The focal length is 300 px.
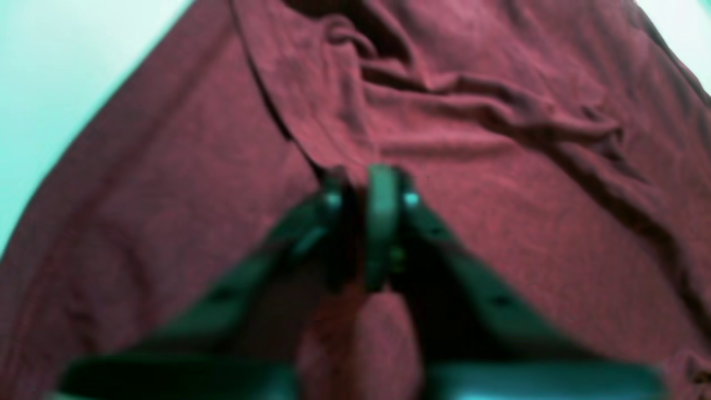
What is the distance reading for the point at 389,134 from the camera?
150mm

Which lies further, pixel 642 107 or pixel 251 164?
pixel 642 107

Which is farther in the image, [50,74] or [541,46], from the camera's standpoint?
[541,46]

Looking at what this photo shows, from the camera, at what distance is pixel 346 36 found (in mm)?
152

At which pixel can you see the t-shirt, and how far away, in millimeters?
(500, 234), 161 millimeters

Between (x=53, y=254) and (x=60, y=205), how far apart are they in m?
0.02

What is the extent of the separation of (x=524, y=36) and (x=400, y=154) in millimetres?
122

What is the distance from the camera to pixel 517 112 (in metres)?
0.17

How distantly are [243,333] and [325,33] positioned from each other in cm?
14.6

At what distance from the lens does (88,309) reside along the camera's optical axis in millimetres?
103

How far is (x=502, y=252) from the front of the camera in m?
0.16

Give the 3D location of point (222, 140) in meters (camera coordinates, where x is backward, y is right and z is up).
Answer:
(-0.127, -0.059, 0.026)

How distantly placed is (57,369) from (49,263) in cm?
3.6

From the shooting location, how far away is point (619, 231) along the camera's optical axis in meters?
0.19

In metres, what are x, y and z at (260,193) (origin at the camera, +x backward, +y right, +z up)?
(-0.127, -0.043, 0.004)

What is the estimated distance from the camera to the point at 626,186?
186 mm

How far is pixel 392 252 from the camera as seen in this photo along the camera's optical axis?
0.334 ft

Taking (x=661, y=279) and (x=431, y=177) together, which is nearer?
(x=431, y=177)
